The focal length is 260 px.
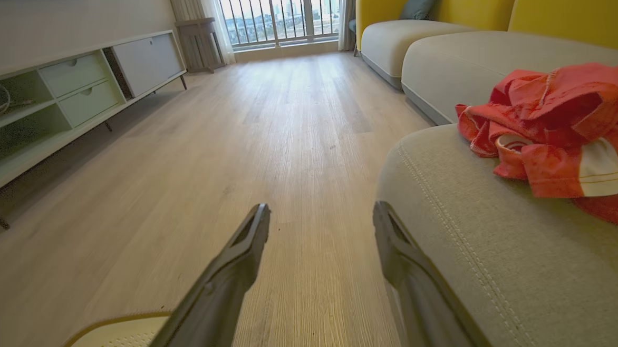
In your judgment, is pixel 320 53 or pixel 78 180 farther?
pixel 320 53

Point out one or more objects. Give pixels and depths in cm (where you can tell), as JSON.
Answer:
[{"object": "balcony window", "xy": [277, 10]}, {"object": "low white sideboard", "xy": [72, 89], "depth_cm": 129.2}, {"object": "seat", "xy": [509, 253], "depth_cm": 22.3}]

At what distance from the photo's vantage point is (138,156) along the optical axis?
137.7 cm

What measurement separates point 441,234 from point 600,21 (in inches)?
53.66

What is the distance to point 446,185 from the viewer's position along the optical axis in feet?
1.06

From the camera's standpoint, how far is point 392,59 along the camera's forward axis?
5.323 ft

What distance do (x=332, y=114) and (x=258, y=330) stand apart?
1.19 metres

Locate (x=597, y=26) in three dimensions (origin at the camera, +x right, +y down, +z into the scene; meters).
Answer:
(1.154, -0.592, 0.925)

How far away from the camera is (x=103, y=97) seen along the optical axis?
4.881 ft

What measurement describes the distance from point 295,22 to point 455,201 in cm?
388.5

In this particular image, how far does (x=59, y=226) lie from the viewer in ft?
3.14

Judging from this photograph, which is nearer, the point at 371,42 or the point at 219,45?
the point at 371,42

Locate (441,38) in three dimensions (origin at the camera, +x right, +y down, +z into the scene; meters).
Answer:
(0.670, -0.688, 1.267)

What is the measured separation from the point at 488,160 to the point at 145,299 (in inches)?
30.90

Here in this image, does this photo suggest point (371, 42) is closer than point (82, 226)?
No

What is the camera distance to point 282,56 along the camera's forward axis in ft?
11.33

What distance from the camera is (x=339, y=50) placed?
341.7 cm

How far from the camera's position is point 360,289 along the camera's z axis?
0.59m
